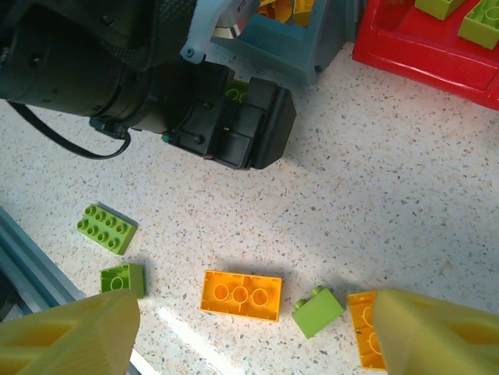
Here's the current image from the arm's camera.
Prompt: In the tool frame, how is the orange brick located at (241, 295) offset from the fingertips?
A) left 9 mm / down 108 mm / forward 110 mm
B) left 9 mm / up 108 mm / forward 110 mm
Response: A

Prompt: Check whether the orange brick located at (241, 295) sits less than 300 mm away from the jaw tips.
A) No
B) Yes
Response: B

